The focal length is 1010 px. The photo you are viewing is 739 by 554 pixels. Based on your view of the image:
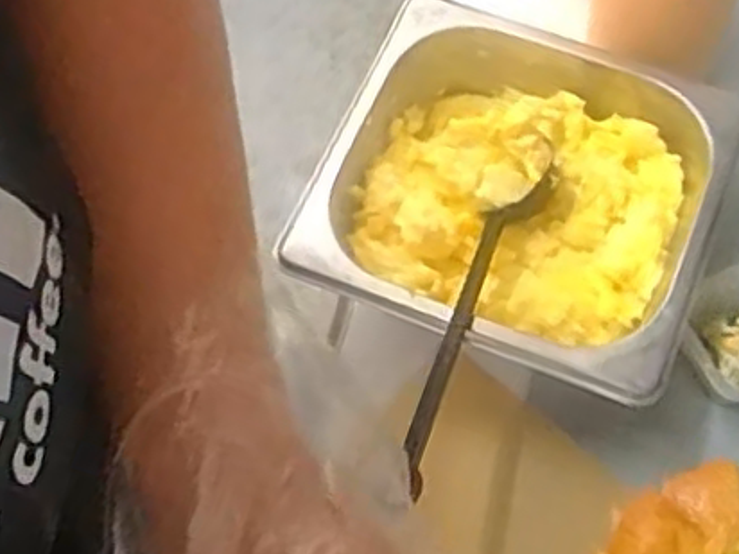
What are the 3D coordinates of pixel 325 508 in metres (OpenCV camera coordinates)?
(-0.013, 0.069, 0.303)

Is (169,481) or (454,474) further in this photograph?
(454,474)

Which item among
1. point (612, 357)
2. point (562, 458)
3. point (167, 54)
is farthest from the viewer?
point (562, 458)

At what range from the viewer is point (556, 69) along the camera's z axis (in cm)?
48.0

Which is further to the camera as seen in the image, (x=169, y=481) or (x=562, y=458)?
(x=562, y=458)

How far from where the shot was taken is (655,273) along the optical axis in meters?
0.443

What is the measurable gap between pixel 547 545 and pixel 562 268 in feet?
0.413

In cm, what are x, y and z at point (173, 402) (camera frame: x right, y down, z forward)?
(-5.5, 3.6, 29.2)

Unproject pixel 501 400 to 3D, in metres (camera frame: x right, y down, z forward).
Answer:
(0.062, 0.058, 0.466)

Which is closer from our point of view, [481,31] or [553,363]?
[553,363]

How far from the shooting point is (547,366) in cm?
40.9

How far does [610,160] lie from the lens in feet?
1.522

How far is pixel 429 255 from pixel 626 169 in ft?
0.331

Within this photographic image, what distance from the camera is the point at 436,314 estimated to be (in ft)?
1.378

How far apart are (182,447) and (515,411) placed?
21.1 cm

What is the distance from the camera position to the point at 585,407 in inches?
18.20

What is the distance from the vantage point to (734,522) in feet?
1.098

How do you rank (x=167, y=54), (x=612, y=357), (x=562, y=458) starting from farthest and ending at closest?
(x=562, y=458) > (x=612, y=357) > (x=167, y=54)

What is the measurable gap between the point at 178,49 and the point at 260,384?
98 millimetres

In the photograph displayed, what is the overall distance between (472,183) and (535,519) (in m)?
0.154

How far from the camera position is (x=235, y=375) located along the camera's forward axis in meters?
0.294

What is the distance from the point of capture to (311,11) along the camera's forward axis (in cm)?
154.9

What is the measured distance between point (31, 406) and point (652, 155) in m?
0.338
